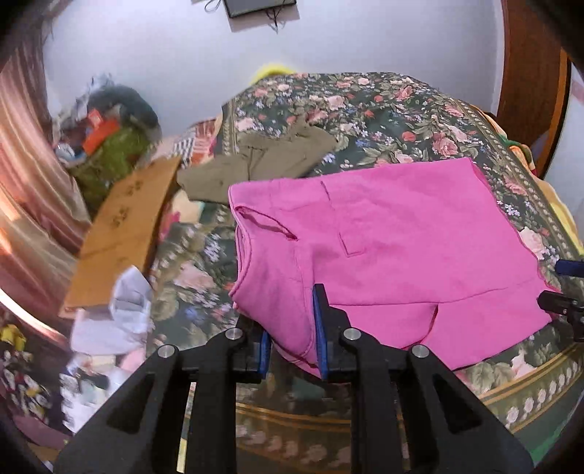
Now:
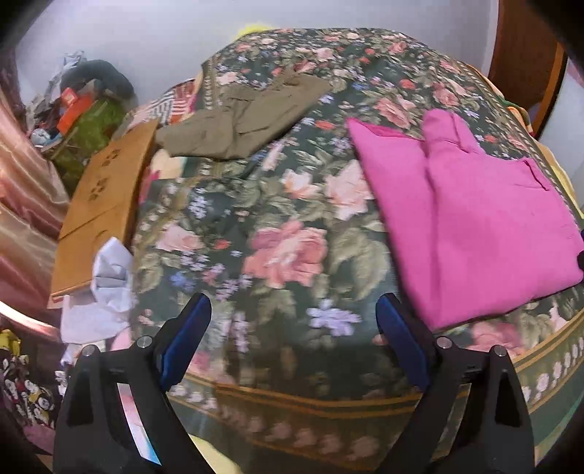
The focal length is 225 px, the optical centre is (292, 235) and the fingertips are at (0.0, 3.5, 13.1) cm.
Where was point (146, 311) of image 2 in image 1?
[161, 336]
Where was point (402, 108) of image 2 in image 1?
[399, 165]
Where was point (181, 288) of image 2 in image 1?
[193, 320]
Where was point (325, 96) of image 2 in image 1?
[328, 155]
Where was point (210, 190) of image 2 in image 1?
[224, 237]
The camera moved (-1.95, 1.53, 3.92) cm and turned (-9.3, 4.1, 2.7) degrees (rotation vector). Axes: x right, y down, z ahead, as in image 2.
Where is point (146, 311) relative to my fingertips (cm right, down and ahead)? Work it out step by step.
In image 1: (161, 336)
Lens distortion: too large to triangulate
Depth ≈ 18.3 cm
Right of the camera ≈ -14.9 cm
Down from the camera ≈ 7.8 cm
Offset = (right, down, depth) - fingertips = (-14.9, 7.8, 18.3) - (0.0, 3.5, 13.1) = (-14.9, 4.3, 5.2) cm
Is that point where the fingertips would close? no
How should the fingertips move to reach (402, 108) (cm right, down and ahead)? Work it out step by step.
In image 1: (399, 165)
Lens distortion: too large to triangulate
Depth ≈ 23.6 cm
Right of the camera ≈ 14.4 cm
Down from the camera ≈ -16.7 cm
Offset = (right, down, depth) - fingertips = (14.4, -16.7, 23.6) - (0.0, 3.5, 13.1) = (14.4, -20.2, 10.5) cm
Is that point where the fingertips would close? no
